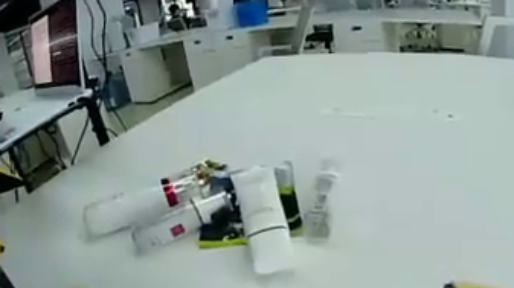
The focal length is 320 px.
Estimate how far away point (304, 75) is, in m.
0.933
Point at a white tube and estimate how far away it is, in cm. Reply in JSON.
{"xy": [258, 195], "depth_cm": 36.5}
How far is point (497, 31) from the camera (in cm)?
85.6
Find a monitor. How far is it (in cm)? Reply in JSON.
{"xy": [54, 35], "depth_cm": 63.6}
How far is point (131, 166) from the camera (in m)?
0.558
